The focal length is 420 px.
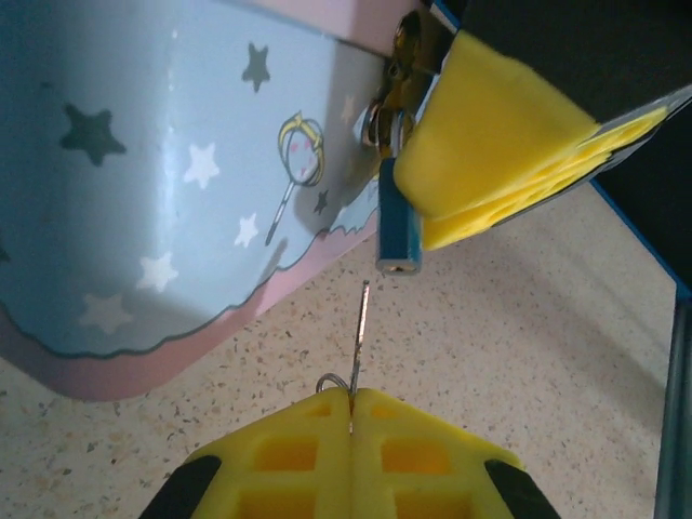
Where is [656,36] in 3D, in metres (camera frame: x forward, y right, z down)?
(0.089, 0.066, -0.047)

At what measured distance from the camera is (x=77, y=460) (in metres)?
0.134

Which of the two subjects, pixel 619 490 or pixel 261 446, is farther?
pixel 619 490

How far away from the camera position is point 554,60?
0.288 ft

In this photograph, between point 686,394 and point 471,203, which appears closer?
point 471,203

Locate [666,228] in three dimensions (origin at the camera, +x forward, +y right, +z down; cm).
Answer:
(60.7, 46.8, -4.4)

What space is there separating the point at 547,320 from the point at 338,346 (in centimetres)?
20.6

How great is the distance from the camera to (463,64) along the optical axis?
89mm

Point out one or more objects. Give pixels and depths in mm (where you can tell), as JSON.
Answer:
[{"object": "key", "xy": [361, 330]}, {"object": "padlock", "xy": [396, 222], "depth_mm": 96}]

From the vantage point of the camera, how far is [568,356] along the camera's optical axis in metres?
0.325

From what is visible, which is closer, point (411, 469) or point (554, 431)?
point (411, 469)

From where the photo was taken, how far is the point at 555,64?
88mm

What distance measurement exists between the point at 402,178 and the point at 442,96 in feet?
0.064

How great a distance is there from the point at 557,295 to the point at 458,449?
0.343 metres

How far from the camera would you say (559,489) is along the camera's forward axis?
245 millimetres

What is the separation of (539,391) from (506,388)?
0.109 feet

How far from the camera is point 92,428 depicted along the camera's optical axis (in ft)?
0.460

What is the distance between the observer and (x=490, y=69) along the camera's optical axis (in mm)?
88
